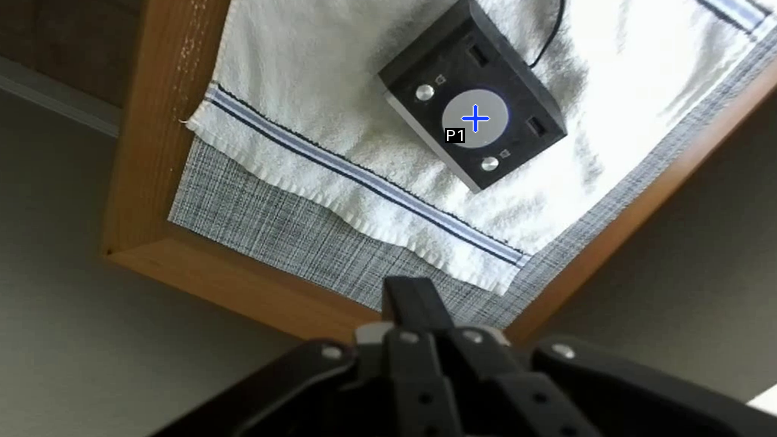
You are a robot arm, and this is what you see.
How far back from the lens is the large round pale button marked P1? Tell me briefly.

I'd estimate 34.0 centimetres.

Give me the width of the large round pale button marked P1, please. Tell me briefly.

Probably around 4.0 centimetres.

